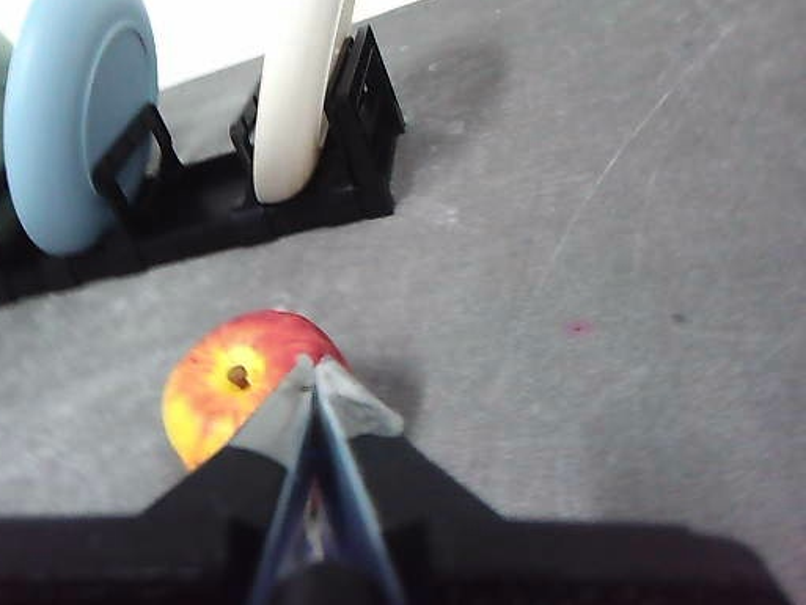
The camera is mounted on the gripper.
What's the planar correction from the current tool axis to the apple at (223, 385)?
Options: left 33 mm, up 66 mm | left 33 mm, down 66 mm | right 33 mm, up 66 mm | right 33 mm, down 66 mm
left 33 mm, down 66 mm
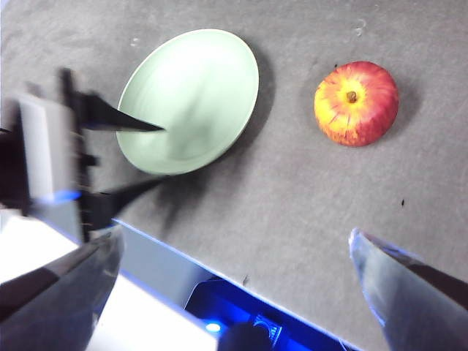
What's the planar correction from the current tool axis to the apple at (357, 103)?
Options: left 99 mm, up 28 mm | right 99 mm, up 28 mm | right 99 mm, down 28 mm | left 99 mm, down 28 mm
right 99 mm, up 28 mm
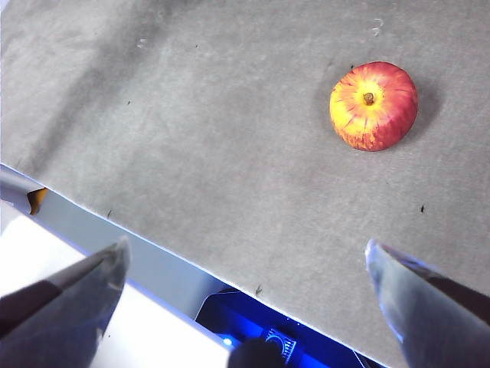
What's the planar correction from the current tool axis to the apple at (374, 106)?
Options: left 99 mm, up 29 mm | left 99 mm, down 29 mm | right 99 mm, down 29 mm | right 99 mm, up 29 mm
right 99 mm, up 29 mm
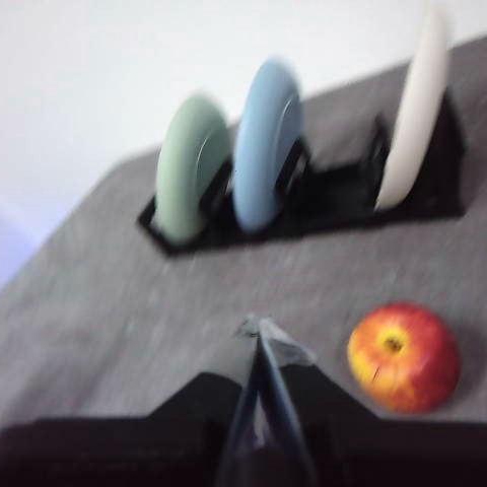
What's the planar correction from the current tool axis to the apple at (404, 355)?
Options: left 93 mm, down 102 mm | right 93 mm, down 102 mm | left 93 mm, up 102 mm | right 93 mm, up 102 mm
right 93 mm, down 102 mm
